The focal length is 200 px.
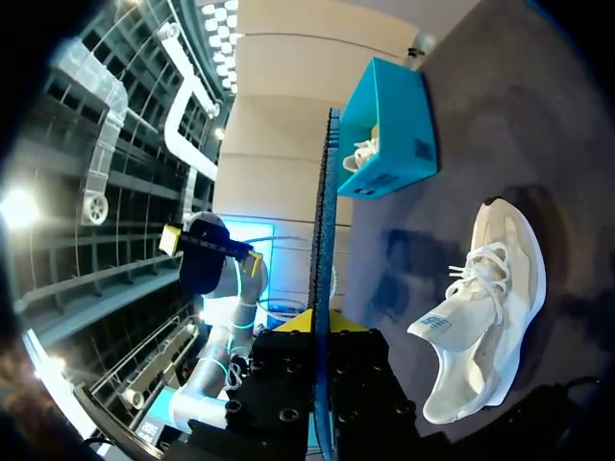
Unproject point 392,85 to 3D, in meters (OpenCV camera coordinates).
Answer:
(0.158, -0.333, 0.336)

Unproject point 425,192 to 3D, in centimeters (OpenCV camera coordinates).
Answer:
(23.0, -9.7, 40.0)

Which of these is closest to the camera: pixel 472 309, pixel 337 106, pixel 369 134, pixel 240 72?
pixel 472 309

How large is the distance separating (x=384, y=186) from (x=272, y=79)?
207.9 cm

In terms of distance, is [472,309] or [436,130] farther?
[436,130]

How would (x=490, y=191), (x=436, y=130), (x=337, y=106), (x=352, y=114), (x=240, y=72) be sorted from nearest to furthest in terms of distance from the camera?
(x=490, y=191) < (x=436, y=130) < (x=352, y=114) < (x=240, y=72) < (x=337, y=106)

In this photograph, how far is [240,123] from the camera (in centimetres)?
184.6

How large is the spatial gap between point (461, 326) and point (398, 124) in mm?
363

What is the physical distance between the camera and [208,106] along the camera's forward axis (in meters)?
4.357

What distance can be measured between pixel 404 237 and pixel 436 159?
20.9 centimetres

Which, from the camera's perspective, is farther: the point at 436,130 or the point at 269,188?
the point at 269,188

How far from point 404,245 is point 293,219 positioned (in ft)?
5.333

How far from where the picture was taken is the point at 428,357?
313 millimetres

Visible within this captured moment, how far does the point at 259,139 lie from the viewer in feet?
6.228

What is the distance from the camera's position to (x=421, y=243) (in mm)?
406

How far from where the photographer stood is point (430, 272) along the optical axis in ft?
1.194

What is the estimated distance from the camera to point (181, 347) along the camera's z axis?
4.715 meters

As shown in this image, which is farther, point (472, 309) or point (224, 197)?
point (224, 197)

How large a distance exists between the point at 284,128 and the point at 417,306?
2116mm

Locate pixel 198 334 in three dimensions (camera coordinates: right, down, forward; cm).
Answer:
(-440.1, 353.2, 565.8)

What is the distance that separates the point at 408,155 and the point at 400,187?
0.559ft

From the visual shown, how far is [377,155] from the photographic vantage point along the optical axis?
1.105 ft

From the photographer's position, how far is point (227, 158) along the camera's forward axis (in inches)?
73.18
